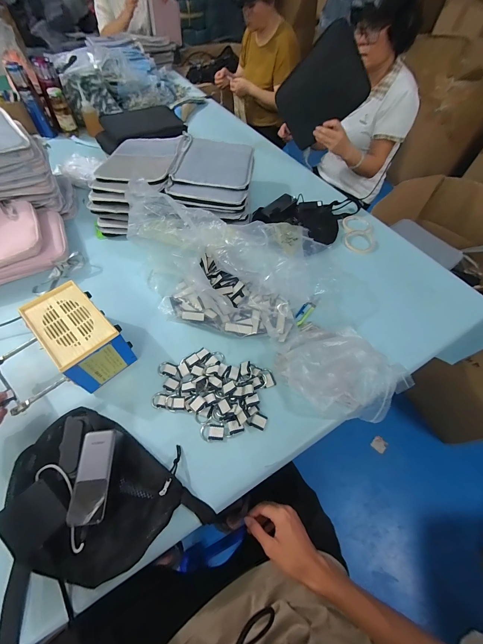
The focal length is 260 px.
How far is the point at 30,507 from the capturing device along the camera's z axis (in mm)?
374

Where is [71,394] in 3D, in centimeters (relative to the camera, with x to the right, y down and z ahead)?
(-34.9, 15.0, 52.8)

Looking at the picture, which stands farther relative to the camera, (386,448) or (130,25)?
(130,25)

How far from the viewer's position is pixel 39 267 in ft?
2.203

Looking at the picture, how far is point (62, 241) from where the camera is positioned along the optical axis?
70.2 cm

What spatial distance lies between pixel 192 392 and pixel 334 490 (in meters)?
0.927

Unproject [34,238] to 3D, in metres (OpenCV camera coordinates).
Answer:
(-0.519, -0.210, 0.643)

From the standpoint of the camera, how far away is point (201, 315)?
1.950ft

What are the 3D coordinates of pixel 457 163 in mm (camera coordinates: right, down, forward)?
(1720, -1261, 2037)

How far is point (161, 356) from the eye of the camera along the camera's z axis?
1.888ft

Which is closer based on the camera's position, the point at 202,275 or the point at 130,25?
the point at 202,275

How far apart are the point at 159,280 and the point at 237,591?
2.192 feet

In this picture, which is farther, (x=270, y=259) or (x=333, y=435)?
(x=333, y=435)

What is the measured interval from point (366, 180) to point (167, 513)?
1.402m

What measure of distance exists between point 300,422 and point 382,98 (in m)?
1.243

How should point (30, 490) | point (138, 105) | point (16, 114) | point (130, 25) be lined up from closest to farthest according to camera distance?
point (30, 490) < point (16, 114) < point (138, 105) < point (130, 25)

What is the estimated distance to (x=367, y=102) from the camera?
103.1 cm

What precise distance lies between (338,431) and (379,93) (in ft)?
4.603

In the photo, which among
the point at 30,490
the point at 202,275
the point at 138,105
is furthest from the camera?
the point at 138,105

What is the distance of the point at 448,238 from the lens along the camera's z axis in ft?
4.854

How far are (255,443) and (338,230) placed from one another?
688 mm

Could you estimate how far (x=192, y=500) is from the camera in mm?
415

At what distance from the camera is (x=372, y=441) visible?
3.764ft
